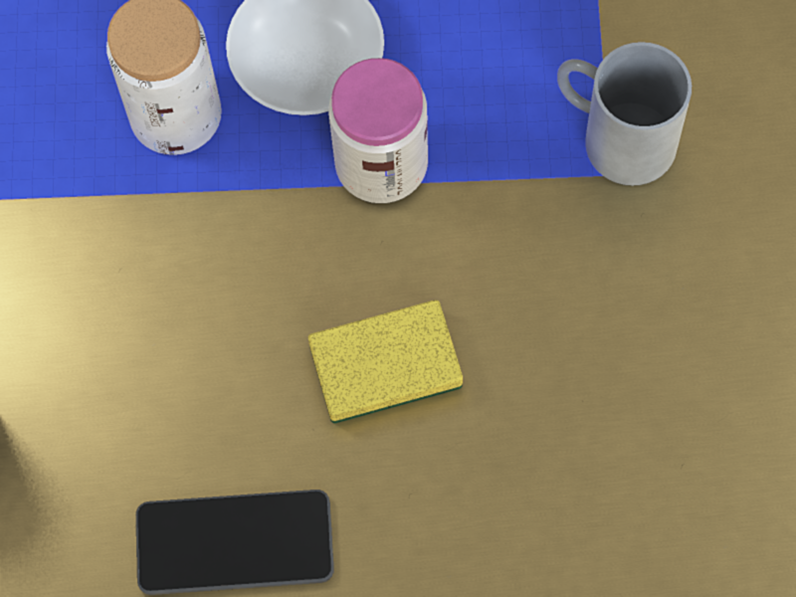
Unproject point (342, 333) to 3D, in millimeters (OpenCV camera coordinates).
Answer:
(-46, 29, 1705)

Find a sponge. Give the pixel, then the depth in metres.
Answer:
(385, 361), 1.696 metres

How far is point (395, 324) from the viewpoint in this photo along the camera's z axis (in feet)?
5.601

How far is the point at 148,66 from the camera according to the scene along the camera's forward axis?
165.0 cm

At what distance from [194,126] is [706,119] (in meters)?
0.445

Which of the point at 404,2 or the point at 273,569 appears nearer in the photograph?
the point at 273,569

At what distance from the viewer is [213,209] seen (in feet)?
5.822

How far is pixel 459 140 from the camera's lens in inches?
70.49

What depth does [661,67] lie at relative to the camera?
1719 millimetres

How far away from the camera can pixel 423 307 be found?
1.712 m

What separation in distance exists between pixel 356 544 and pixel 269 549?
71 mm

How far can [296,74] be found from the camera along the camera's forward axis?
181.2 centimetres

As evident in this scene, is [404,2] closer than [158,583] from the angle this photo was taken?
No

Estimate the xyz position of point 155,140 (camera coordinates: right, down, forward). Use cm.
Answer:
(-20.7, -13.5, 176.3)

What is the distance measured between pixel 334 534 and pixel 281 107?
376 mm

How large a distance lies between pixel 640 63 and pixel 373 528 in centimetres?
44.7

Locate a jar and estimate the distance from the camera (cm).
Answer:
[164, 75], 165.2 cm

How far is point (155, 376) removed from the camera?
1.722 metres
